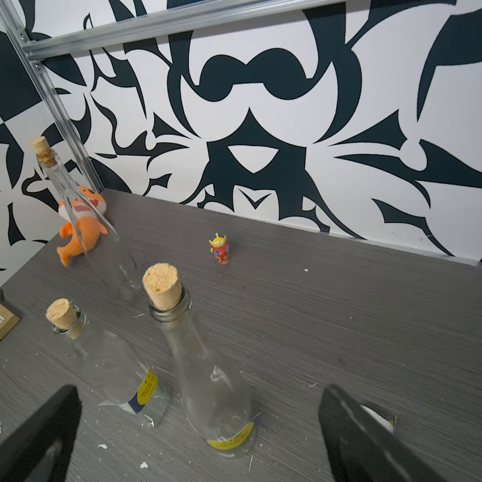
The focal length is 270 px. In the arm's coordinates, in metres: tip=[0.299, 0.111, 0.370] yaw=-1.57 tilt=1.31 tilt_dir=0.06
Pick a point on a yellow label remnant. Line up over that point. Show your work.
Yellow label remnant: pixel (230, 442)
Spot straight below the gripper: below the image
Gap right in the image ≈ -0.026 m
Gap up in the image ≈ 0.045 m
Image right, in the arm's axes = (cos(yaw), sin(yaw)) = (cos(-1.57), sin(-1.57)) = (0.001, -1.000)
Image up, in the arm's axes = (-sin(yaw), cos(yaw)) = (1.000, 0.001)
Move = gap right * image right + gap up * image up = -0.026 * (0.001, -1.000) + 0.045 * (1.000, 0.001) = (0.045, 0.026) m
Target = tip + move = (0.299, 0.111) + (0.045, 0.026) = (0.344, 0.137) m
Length of the move = sqrt(0.045^2 + 0.026^2) = 0.052 m
Already lined up (within 0.02 m)? 0.052 >= 0.02, so no
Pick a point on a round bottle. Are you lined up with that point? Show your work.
Round bottle: pixel (208, 374)
Spot straight below the gripper: below the image
Gap right in the image ≈ -0.025 m
Gap up in the image ≈ 0.060 m
Image right, in the arm's axes = (cos(yaw), sin(yaw)) = (cos(-1.57), sin(-1.57)) = (0.001, -1.000)
Image up, in the arm's axes = (-sin(yaw), cos(yaw)) = (1.000, 0.001)
Move = gap right * image right + gap up * image up = -0.025 * (0.001, -1.000) + 0.060 * (1.000, 0.001) = (0.060, 0.025) m
Target = tip + move = (0.299, 0.111) + (0.060, 0.025) = (0.359, 0.136) m
Length of the move = sqrt(0.060^2 + 0.025^2) = 0.065 m
Lined up (within 0.02 m)? 0.065 >= 0.02, so no
